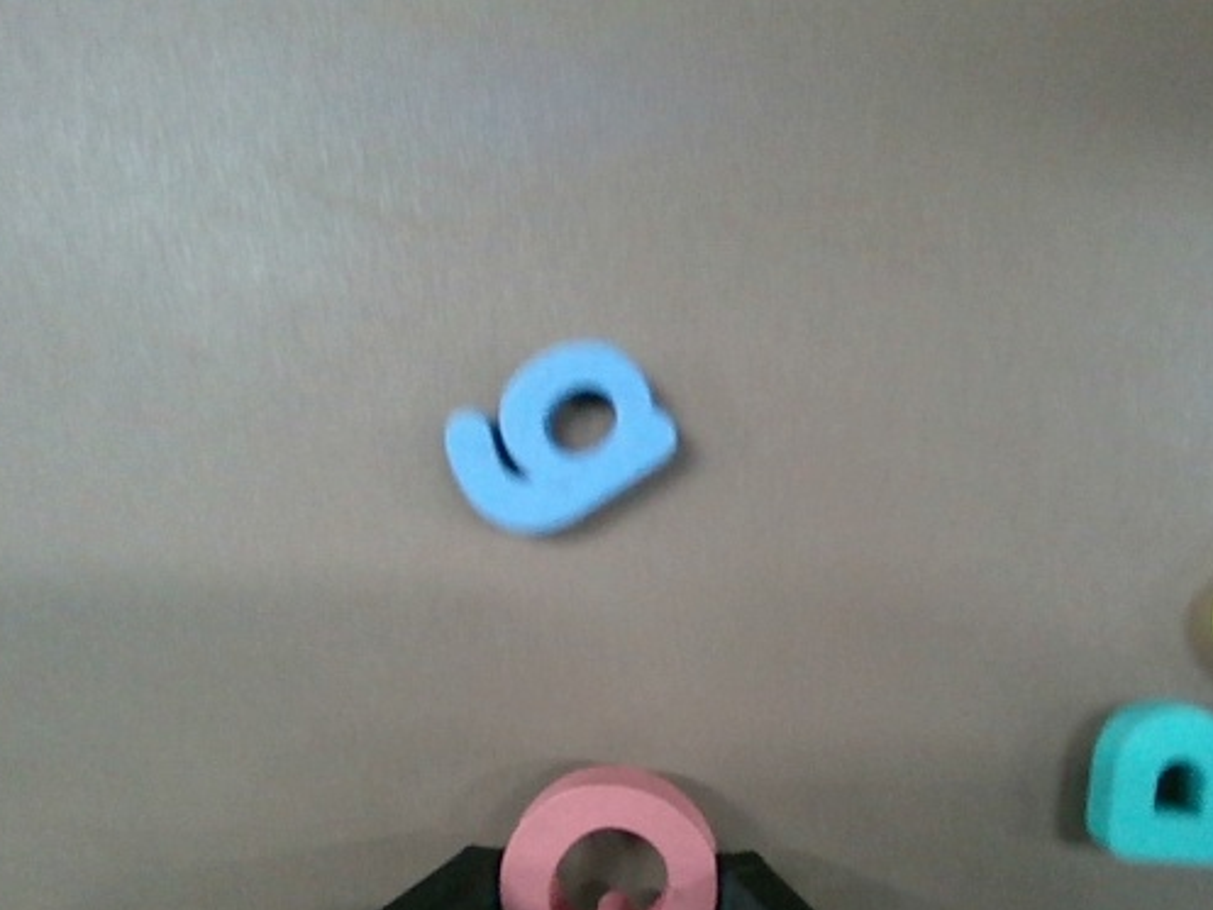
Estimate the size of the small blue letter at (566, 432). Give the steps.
Real span ≈ 3.3 cm
Edges: (467, 499), (646, 380)
Apparent span = √((646 - 467)² + (499 - 380)²) = 215 px
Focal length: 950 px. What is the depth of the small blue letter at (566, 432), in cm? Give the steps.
Distance from the camera = focal length × real span / apparent span = 950 × 3.3 / 215 = 14.6 cm
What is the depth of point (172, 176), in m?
0.149
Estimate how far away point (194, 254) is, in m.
0.150
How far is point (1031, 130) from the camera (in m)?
0.150
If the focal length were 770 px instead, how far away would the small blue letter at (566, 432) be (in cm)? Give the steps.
Distance from the camera = focal length × real span / apparent span = 770 × 3.3 / 215 = 11.8 cm
